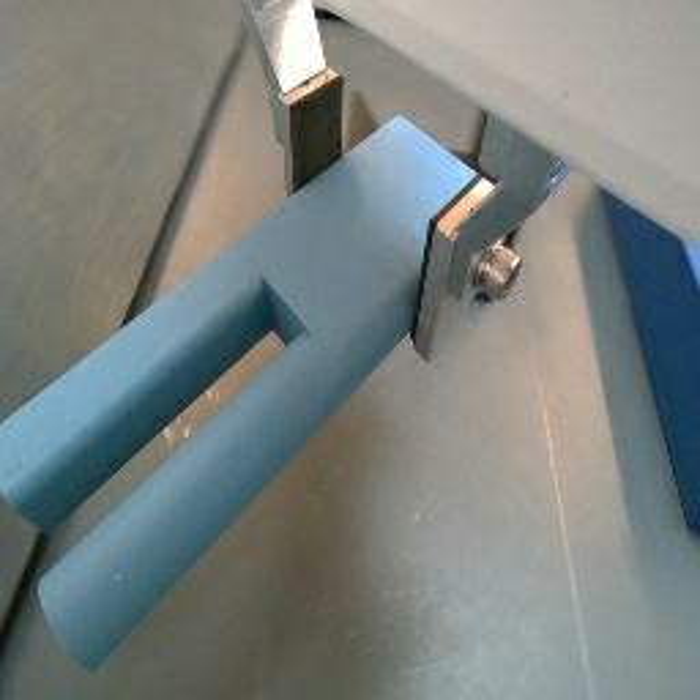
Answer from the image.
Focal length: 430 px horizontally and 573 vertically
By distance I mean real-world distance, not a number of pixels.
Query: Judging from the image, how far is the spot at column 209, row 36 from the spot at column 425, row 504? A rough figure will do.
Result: That's roughly 14 in.
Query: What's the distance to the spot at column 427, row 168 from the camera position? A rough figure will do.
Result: The spot at column 427, row 168 sits about 6 in away.
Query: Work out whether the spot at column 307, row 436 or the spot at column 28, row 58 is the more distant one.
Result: The spot at column 28, row 58.
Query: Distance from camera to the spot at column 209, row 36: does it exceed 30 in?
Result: nope
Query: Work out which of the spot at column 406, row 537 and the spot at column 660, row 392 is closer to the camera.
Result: The nearer one is the spot at column 406, row 537.
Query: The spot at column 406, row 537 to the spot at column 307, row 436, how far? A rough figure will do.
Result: My estimate is 4 in.
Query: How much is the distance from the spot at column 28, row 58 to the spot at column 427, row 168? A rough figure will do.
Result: Somewhere around 10 in.
